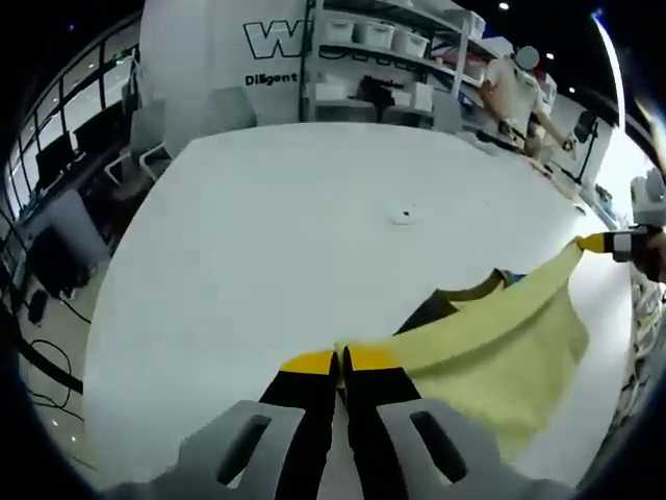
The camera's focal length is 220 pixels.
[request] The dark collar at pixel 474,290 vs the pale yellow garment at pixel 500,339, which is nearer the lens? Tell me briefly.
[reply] The pale yellow garment is the nearer one.
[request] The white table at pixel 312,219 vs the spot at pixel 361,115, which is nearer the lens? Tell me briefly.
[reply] The white table at pixel 312,219 is the nearer one.
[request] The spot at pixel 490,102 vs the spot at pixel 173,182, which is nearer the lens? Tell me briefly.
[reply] The spot at pixel 173,182 is the nearer one.
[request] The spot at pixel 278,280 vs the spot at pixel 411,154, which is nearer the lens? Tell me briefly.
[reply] The spot at pixel 278,280 is the nearer one.
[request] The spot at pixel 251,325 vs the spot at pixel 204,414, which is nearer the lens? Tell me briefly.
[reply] The spot at pixel 204,414 is the nearer one.
